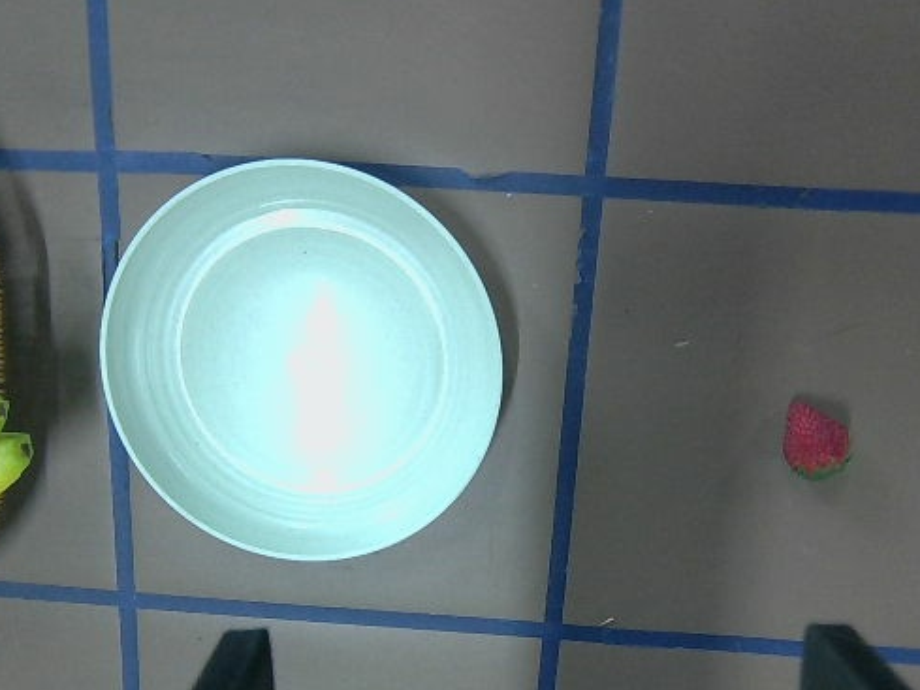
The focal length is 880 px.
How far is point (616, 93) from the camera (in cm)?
40.9
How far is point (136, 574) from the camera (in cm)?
48.6
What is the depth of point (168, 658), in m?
0.50
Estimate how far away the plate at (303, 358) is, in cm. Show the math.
Actual size ≈ 19.5 cm
Edge pixels: (100, 360), (501, 360)
Apparent size = 501 − 100 = 401 px
Distance from the camera = focal length × actual size ÷ apparent size = 880 × 19.5 ÷ 401 = 42.8 cm
